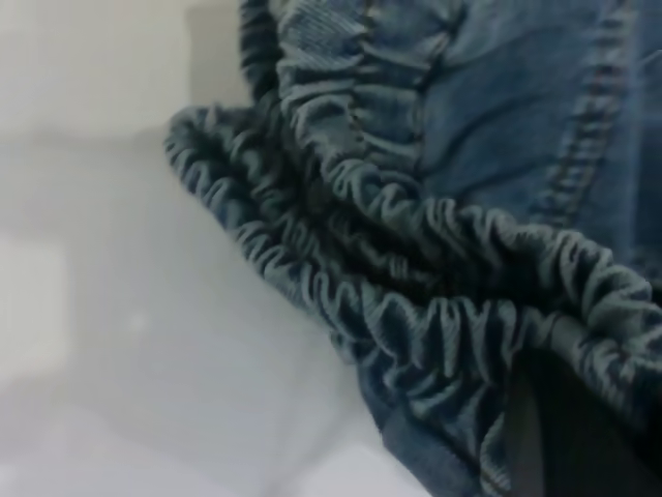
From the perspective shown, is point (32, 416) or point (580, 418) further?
point (32, 416)

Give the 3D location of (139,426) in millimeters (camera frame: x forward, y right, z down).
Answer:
(198, -62, 53)

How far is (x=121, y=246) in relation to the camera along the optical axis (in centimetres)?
19.8

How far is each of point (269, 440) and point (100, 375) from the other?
0.059m

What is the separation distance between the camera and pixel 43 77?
0.632ft

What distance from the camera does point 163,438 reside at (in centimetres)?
20.1

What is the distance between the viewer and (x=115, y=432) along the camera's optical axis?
0.196 m

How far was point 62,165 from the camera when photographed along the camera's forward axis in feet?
0.634

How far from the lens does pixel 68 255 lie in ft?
0.634

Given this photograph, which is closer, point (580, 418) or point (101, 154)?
point (580, 418)

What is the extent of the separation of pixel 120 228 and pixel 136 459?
0.072 m

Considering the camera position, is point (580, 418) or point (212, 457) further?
point (212, 457)

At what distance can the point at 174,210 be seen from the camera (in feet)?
0.671

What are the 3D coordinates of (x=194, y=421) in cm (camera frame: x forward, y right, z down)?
(20.4, -4.6, 5.3)

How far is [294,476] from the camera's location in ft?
0.710

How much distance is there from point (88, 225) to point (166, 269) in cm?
2.7

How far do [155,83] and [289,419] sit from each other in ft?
0.392
